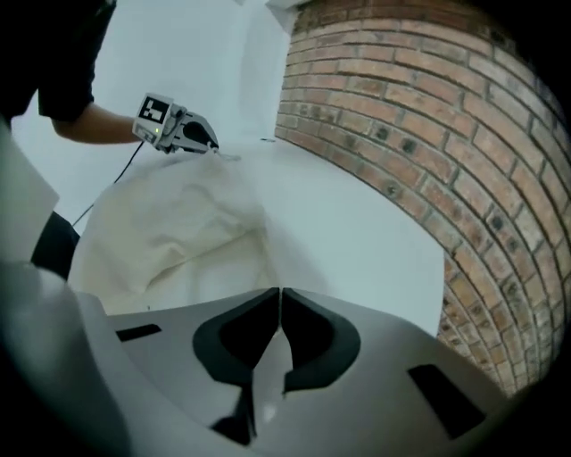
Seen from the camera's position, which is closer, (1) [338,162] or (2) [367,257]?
(2) [367,257]

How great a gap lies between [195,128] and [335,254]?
391mm

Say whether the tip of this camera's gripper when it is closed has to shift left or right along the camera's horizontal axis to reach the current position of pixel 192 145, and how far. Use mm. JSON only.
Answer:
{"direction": "left", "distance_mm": 197}

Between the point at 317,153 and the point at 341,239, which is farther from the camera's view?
the point at 317,153

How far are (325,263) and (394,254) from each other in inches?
5.24

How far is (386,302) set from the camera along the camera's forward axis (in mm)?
122

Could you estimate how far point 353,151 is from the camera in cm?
35.7

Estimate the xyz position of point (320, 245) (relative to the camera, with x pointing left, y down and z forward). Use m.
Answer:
(-0.049, 0.027, 0.172)

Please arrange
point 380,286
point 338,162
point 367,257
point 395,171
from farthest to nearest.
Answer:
point 338,162 > point 395,171 > point 367,257 > point 380,286

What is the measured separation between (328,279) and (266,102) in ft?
2.415

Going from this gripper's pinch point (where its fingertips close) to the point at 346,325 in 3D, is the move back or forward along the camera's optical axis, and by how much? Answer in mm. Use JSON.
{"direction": "back", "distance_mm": 51}

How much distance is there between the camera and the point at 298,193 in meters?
0.258

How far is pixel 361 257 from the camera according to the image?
0.545ft

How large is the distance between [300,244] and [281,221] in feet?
0.150

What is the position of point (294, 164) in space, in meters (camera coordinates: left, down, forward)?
(-0.032, -0.172, 0.369)

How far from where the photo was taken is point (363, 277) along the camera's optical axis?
144mm

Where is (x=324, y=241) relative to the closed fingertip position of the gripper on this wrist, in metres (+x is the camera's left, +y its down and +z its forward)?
(-0.062, -0.030, 0.071)

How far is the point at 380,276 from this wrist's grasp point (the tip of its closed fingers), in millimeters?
141

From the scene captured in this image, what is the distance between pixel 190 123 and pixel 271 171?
225 mm

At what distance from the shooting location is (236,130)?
1.767 feet

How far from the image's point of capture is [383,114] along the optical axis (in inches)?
9.75

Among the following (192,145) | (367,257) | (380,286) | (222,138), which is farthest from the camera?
(222,138)

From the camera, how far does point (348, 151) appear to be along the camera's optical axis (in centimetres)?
37.1

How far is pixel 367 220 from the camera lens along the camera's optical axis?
23.2 centimetres

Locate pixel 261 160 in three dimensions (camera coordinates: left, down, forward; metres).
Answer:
(0.062, -0.181, 0.357)

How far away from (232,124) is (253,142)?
0.166m

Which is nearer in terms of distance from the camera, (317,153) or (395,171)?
(395,171)
